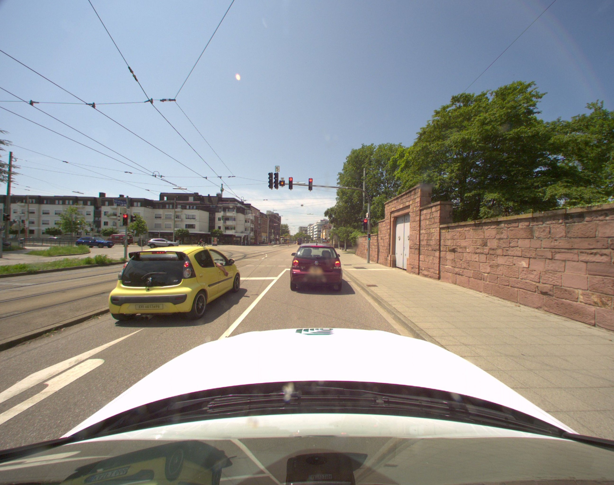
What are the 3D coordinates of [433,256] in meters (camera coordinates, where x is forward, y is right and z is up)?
(8.69, 4.61, -0.58)

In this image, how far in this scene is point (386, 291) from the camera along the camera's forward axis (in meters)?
6.52

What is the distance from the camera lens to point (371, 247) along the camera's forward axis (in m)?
18.1

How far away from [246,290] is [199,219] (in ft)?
223

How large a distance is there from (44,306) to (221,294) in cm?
377

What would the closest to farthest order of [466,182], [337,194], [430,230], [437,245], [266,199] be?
[437,245] < [430,230] < [466,182] < [266,199] < [337,194]

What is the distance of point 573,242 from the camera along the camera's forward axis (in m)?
4.06

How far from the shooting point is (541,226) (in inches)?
182

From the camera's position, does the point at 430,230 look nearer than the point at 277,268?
Yes

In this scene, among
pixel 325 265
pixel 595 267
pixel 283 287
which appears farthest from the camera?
pixel 283 287

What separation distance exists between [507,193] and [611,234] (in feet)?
35.7

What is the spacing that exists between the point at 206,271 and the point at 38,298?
186 inches

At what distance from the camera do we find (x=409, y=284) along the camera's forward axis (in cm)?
752

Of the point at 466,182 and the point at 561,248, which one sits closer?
the point at 561,248

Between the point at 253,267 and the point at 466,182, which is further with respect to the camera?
the point at 466,182

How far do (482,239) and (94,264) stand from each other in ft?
56.3

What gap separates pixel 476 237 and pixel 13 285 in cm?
1405

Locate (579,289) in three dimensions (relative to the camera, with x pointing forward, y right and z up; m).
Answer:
(3.96, 4.62, -0.83)

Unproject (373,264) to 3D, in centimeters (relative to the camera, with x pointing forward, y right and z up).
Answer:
(1504, 407, -152)

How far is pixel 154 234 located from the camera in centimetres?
6799

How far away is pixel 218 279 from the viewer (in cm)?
553

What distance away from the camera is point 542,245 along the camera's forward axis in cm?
462

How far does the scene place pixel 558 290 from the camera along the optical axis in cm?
429
